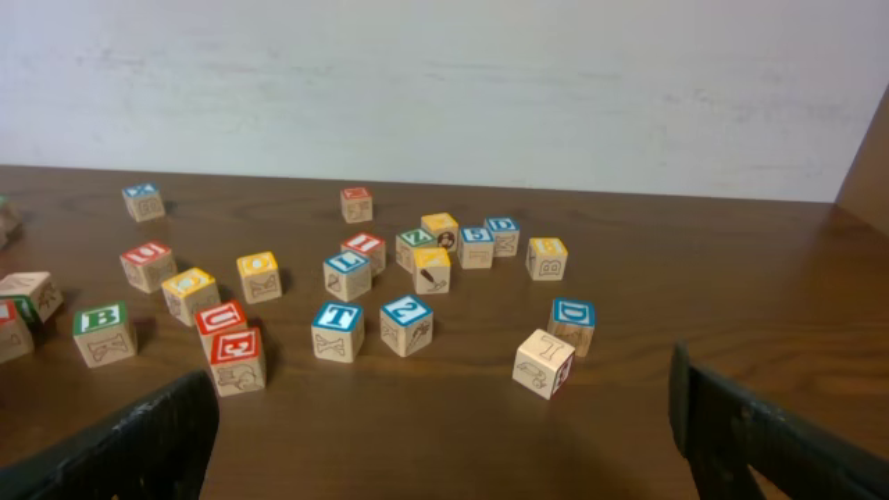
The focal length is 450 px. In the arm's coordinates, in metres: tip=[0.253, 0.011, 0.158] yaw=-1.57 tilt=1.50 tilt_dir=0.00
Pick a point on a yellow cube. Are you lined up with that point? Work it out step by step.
Yellow cube: pixel (188, 295)
Where the gripper would land, going straight down: below the picture
Error right in the picture ≈ -0.190 m
Error up in the picture ≈ 0.215 m
Picture right, in the arm's axes = (cos(yaw), sin(yaw)) = (cos(-1.57), sin(-1.57)) = (0.001, -1.000)
Picture up, in the arm's axes = (-sin(yaw), cos(yaw)) = (1.000, 0.001)
Move = error right × picture right + error up × picture up = -0.190 × (0.001, -1.000) + 0.215 × (1.000, 0.001) = (0.215, 0.190) m
New position = tip + move = (0.253, 0.011) + (0.215, 0.190) = (0.468, 0.201) m
Distance to move = √(0.215² + 0.190²) = 0.287 m
Lined up (within 0.02 m)? 0.287 ≥ 0.02, so no
